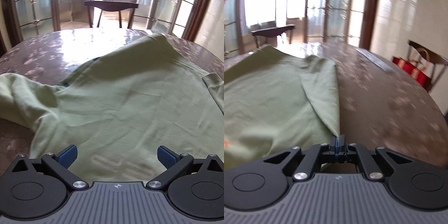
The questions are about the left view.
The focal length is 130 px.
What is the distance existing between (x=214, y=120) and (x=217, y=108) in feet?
0.183

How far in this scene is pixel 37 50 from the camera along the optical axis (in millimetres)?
404

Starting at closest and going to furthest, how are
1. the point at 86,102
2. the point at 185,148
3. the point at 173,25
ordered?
the point at 185,148 < the point at 86,102 < the point at 173,25

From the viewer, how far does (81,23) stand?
102.95 inches

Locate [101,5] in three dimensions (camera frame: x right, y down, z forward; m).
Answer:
(-0.106, -0.945, 0.846)

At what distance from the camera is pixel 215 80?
350 millimetres

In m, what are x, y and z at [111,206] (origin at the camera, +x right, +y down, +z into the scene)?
(-0.001, 0.039, 0.042)

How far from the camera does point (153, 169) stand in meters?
0.193

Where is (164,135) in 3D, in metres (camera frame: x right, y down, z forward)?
(0.100, 0.046, 0.230)

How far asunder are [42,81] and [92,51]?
18.8 cm

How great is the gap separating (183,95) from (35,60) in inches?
18.47

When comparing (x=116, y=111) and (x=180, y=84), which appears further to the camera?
(x=180, y=84)

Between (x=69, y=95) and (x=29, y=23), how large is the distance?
2540 mm

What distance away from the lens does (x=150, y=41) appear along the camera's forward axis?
370 millimetres

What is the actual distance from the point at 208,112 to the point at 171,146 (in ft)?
0.551

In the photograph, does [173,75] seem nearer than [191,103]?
No

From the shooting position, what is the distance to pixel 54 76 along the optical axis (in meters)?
0.309

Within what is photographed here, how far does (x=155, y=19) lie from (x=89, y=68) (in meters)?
2.324

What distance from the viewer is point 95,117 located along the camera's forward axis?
24.5cm

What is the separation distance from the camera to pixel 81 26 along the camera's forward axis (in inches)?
97.84

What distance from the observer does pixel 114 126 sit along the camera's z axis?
0.777 feet

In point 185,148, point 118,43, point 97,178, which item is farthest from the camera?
point 118,43

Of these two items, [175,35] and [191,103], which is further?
[175,35]
